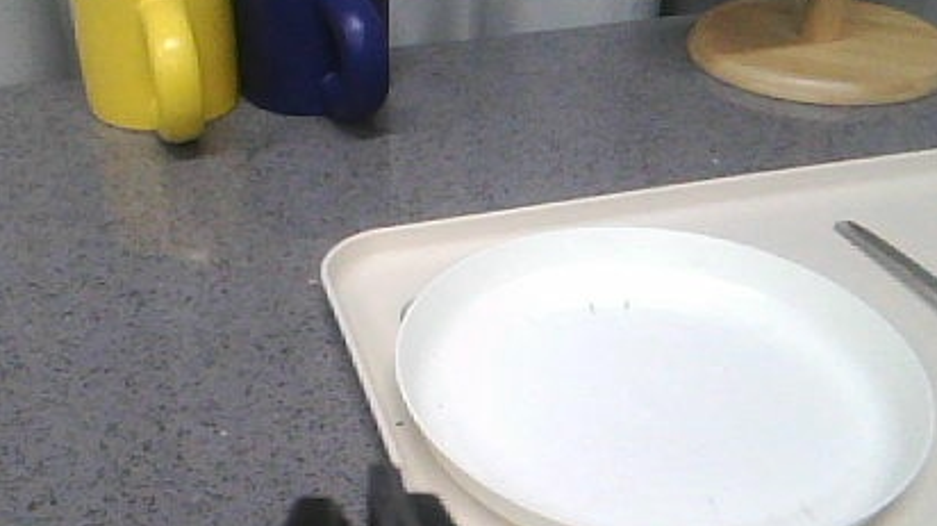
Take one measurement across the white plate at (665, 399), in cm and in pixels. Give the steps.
Actual size: about 18.1 cm
Edge pixels: (396, 365), (931, 432)
Size in pixels = sqrt((931 - 396)^2 + (432 - 365)^2) = 539 px
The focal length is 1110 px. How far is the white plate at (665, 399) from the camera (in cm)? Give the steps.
Depth = focal length * actual size / size in pixels = 1110 * 18.1 / 539 = 37.3 cm
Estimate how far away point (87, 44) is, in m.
0.60
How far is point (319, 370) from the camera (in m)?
0.43
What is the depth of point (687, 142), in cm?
58.6
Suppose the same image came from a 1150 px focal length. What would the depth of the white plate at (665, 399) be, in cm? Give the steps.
Depth = focal length * actual size / size in pixels = 1150 * 18.1 / 539 = 38.6 cm
